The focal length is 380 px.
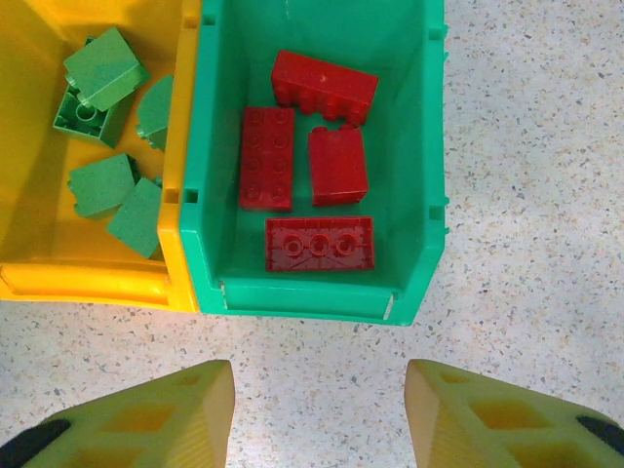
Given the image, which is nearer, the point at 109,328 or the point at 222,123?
the point at 222,123

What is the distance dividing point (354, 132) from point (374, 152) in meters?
0.032

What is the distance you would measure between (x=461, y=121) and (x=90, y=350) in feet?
0.955

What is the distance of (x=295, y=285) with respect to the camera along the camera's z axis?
0.203 meters

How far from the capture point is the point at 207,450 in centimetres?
7.2

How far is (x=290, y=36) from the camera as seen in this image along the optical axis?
0.226m

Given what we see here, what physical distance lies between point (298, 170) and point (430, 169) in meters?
0.098

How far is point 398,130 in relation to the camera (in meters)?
0.226

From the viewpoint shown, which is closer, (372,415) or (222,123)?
(222,123)

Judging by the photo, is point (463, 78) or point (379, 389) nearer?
point (379, 389)

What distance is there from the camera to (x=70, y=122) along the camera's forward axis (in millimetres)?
245

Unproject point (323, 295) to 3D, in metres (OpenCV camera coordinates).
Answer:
(0.005, 0.031, 0.205)

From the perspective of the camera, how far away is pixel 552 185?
256 mm

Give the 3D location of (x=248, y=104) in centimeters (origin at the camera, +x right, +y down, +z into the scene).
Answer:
(-4.4, -9.0, 25.7)

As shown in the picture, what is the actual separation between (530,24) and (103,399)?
1.096ft

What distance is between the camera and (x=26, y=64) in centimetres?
22.1

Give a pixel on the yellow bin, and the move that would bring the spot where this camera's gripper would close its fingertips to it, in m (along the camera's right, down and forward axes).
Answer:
[97,278], offset (-0.119, -0.013, 0.113)

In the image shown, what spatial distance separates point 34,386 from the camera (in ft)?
0.794
